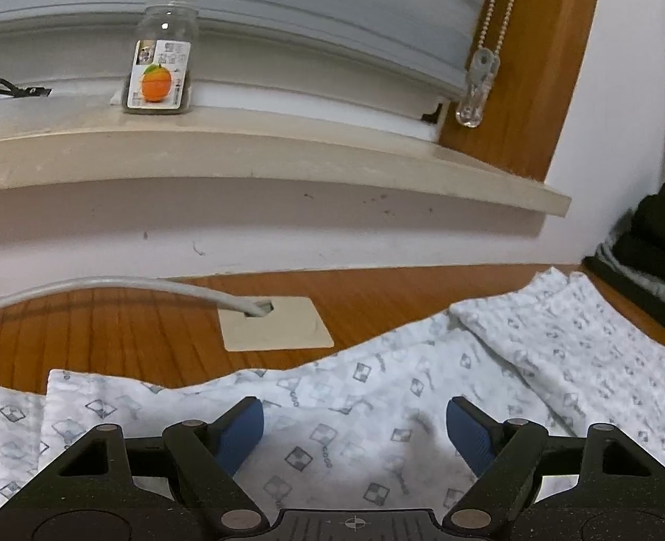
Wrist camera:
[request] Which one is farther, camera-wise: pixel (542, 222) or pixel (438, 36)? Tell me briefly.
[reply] Between pixel (438, 36) and pixel (542, 222), the one that lies farther from the camera is pixel (542, 222).
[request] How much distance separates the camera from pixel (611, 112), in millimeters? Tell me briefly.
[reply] Pixel (611, 112) has a depth from the camera of 423 mm.
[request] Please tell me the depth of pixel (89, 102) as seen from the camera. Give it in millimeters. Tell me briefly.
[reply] Seen from the camera, pixel (89, 102) lies at a depth of 211 mm.
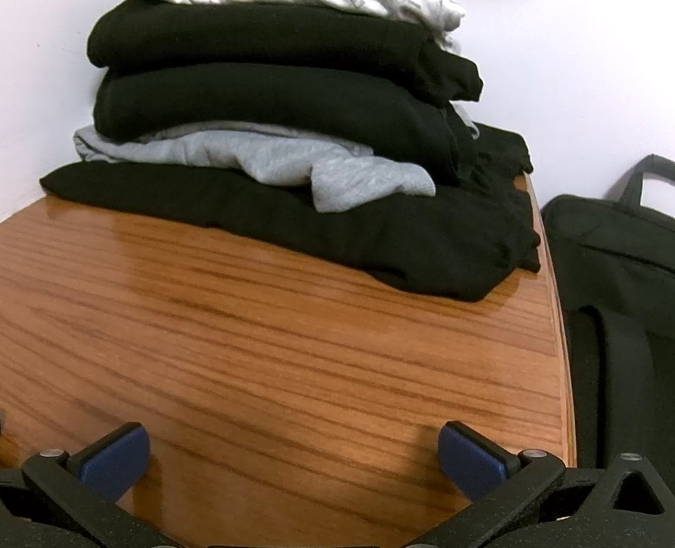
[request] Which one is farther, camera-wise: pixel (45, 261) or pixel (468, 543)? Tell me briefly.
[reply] Between pixel (468, 543) and pixel (45, 261), the one that lies farther from the camera is pixel (45, 261).
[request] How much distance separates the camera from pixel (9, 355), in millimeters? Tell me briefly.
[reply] Pixel (9, 355) has a depth from the camera of 168 mm.
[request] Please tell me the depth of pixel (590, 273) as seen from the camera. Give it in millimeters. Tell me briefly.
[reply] Seen from the camera, pixel (590, 273) lies at a depth of 434 mm.
